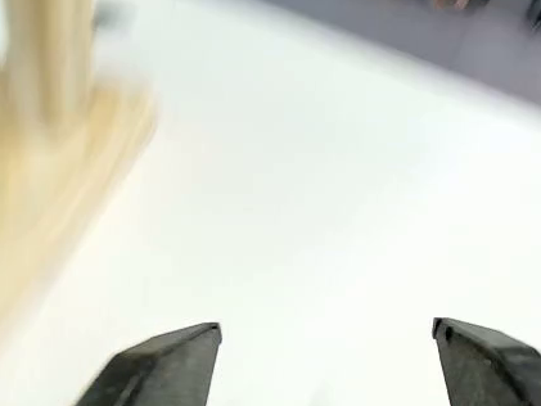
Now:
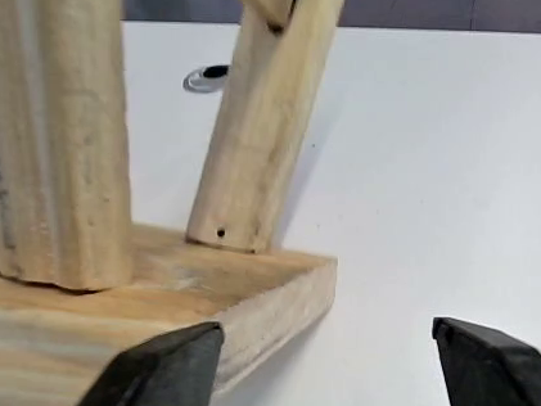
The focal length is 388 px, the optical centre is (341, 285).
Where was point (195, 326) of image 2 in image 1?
on the gripper
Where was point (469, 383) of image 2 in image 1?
on the gripper
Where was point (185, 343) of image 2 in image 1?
on the gripper
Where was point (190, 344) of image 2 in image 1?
on the gripper
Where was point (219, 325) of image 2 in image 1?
on the gripper
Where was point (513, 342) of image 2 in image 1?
on the gripper
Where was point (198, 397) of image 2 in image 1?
on the gripper
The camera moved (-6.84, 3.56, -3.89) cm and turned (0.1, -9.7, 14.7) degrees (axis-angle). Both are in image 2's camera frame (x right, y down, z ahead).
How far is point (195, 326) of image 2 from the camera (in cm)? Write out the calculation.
Same point in image 1: it moves with the camera, so can't triangulate
Depth: about 9.3 cm
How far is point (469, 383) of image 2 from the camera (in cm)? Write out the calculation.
Same point in image 1: it moves with the camera, so can't triangulate
Depth: about 8.2 cm
